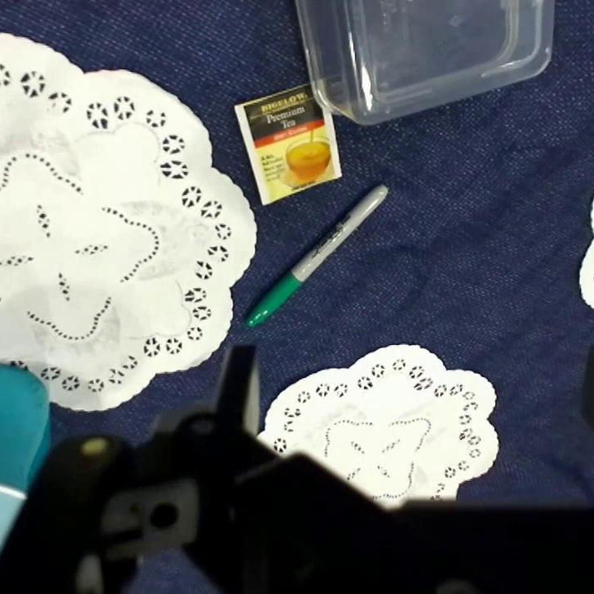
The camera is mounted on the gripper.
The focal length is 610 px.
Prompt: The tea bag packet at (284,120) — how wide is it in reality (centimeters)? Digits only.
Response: 5.5

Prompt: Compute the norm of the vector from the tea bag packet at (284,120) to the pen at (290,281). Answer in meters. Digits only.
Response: 0.107

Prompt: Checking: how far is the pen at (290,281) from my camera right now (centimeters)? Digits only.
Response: 41.3

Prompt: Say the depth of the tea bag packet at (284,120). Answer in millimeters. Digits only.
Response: 363

